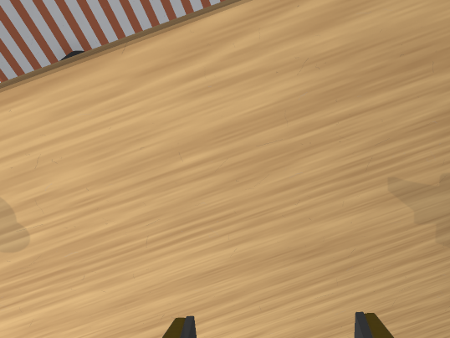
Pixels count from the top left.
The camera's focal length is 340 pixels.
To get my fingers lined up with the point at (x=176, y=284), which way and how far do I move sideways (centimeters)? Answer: 8 cm left.
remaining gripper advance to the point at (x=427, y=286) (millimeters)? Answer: 256 mm.
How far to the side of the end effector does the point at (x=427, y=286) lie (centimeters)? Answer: 18 cm right.
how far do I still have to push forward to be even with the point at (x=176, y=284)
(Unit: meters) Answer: 0.20 m.
